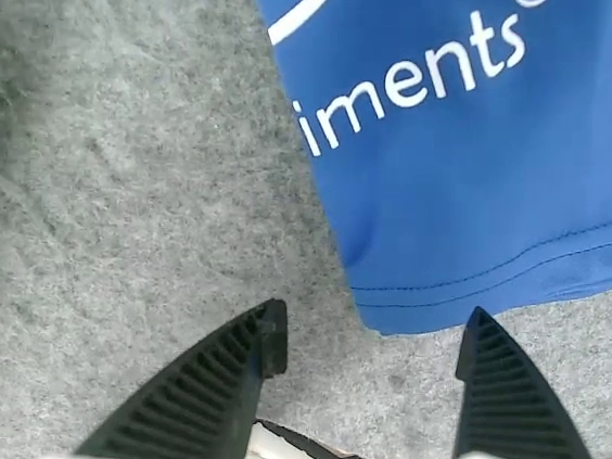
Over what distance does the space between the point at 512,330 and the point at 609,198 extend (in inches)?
4.13

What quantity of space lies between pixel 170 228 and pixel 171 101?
0.186 feet

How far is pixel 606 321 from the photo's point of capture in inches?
9.23

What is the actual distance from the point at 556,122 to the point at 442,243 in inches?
1.98

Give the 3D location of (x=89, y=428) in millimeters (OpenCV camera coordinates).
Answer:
(-120, 111, 277)

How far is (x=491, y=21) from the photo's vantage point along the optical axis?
0.134 meters

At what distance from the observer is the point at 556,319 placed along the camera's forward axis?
9.27 inches

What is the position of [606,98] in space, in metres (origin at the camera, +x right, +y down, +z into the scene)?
(0.089, -0.039, 0.144)

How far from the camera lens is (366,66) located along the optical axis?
5.59 inches

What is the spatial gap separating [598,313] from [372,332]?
10.9cm

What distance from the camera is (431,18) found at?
13.5cm

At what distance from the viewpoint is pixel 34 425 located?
278mm

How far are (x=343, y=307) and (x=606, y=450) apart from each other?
0.580 ft

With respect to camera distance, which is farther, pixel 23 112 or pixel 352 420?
pixel 352 420

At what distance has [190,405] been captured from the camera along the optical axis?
0.093 m

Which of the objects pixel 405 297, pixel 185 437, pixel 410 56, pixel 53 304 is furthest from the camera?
pixel 53 304

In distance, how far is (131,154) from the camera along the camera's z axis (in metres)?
0.212

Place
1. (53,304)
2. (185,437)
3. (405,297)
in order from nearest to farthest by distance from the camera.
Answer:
(185,437), (405,297), (53,304)

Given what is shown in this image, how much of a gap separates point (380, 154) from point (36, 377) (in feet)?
0.730

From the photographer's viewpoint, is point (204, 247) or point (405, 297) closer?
point (405, 297)

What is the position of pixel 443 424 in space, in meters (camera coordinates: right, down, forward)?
(0.075, 0.107, 0.265)

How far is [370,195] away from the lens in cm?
16.2
